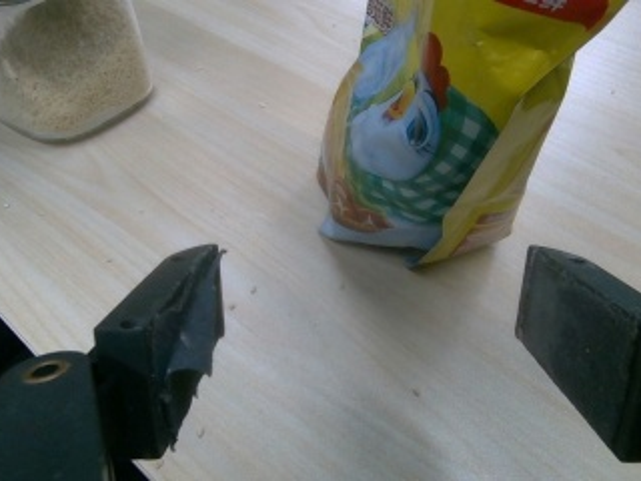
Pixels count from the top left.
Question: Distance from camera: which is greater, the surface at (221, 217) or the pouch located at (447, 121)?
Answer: The surface at (221, 217).

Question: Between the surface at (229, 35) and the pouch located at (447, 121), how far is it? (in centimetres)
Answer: 21.9cm.

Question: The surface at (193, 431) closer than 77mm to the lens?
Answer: No.

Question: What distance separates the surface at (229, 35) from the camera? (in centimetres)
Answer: 28.3cm.

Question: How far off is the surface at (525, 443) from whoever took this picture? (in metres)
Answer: 0.131m.

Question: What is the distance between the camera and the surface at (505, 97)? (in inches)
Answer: 4.0in.

